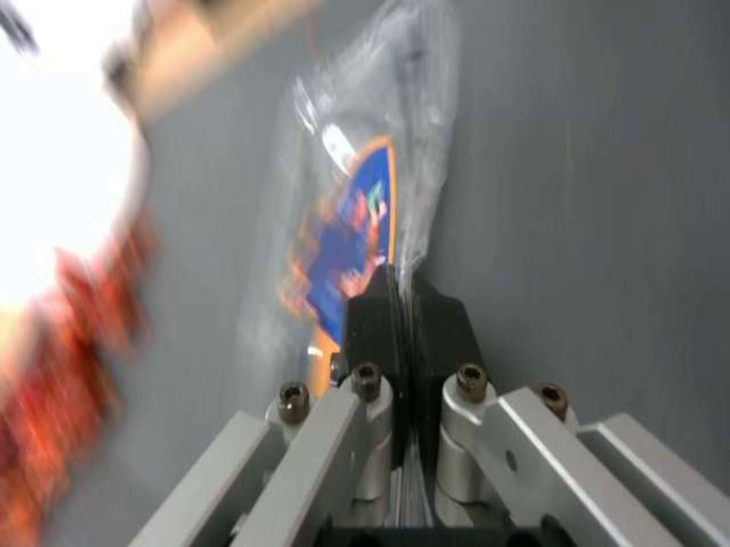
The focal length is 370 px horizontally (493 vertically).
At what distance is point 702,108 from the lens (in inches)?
4.74

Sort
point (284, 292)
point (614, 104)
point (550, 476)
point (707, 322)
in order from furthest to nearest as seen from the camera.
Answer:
point (284, 292) → point (614, 104) → point (707, 322) → point (550, 476)

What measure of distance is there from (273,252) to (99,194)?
26.3 cm

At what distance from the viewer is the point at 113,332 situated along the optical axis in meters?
0.28

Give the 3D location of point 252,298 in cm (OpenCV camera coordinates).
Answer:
(-6.5, 1.0, 21.1)

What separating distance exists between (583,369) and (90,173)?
0.42 metres

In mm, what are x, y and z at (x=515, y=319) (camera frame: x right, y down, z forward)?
(53, 12, 131)

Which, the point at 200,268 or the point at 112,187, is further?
the point at 112,187

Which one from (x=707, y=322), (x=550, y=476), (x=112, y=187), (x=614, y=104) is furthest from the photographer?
(x=112, y=187)

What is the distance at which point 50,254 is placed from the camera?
34.9cm

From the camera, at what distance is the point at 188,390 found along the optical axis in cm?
21.6

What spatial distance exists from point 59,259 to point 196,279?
6.71 inches

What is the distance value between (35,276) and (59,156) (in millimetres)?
93

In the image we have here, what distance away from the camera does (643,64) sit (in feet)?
0.44

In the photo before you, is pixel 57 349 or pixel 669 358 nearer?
pixel 669 358

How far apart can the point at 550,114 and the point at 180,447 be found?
22.2cm

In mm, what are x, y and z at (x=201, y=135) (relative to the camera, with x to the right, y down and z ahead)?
(-142, -91, 317)

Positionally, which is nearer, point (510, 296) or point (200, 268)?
point (510, 296)

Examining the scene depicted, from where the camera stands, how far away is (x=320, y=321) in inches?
6.93

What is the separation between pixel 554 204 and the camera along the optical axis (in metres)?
0.14

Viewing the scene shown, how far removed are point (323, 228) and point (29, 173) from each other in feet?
0.98

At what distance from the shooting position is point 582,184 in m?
0.13

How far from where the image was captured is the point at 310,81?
25.1 cm
